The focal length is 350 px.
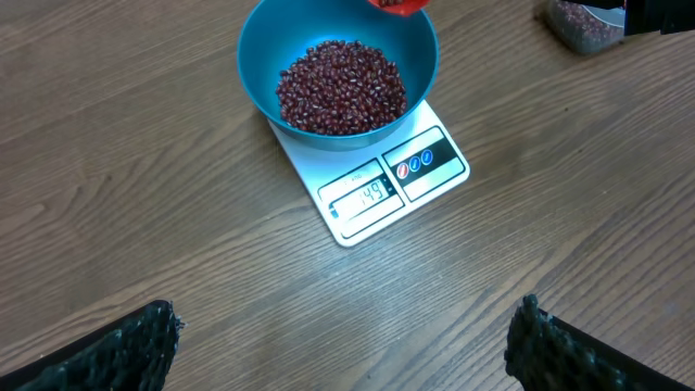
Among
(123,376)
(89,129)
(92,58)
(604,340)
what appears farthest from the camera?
(92,58)

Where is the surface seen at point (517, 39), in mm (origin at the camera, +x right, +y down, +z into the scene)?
(203, -189, 422)

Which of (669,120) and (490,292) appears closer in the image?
(490,292)

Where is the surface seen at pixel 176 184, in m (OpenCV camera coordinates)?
(-0.179, -0.013, 0.364)

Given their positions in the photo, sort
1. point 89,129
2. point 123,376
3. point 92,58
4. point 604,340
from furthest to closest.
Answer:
point 92,58 → point 89,129 → point 604,340 → point 123,376

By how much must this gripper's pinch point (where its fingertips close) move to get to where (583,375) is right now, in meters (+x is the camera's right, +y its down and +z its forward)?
(0.048, 0.002, -0.025)

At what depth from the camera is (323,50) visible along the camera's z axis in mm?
352

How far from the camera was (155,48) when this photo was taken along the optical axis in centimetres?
41.8

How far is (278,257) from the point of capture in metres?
0.34

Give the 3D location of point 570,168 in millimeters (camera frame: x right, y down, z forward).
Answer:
(234, -29, 370)

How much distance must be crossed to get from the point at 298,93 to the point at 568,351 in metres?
0.31

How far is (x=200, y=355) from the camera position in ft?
1.03

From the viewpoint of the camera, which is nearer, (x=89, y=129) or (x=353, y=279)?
(x=353, y=279)

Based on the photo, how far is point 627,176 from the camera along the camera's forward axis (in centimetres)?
36.8

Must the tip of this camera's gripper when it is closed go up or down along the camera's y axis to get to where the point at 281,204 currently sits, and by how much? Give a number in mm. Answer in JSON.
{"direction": "up", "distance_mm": 25}

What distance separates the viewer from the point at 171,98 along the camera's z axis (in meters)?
0.40

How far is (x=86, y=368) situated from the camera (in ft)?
0.21

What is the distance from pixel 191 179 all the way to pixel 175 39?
0.611ft

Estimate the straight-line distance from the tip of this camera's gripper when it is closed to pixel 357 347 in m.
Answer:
0.24

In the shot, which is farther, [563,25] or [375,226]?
[563,25]

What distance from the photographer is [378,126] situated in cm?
32.1

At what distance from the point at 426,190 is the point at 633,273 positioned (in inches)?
8.46

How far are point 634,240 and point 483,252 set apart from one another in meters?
0.15

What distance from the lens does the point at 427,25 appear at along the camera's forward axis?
302mm

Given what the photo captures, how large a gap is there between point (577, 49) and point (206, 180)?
0.44 metres

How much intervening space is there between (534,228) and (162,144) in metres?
0.40

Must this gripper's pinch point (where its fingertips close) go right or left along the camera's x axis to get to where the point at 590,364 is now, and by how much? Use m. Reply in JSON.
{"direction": "right", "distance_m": 0.048}
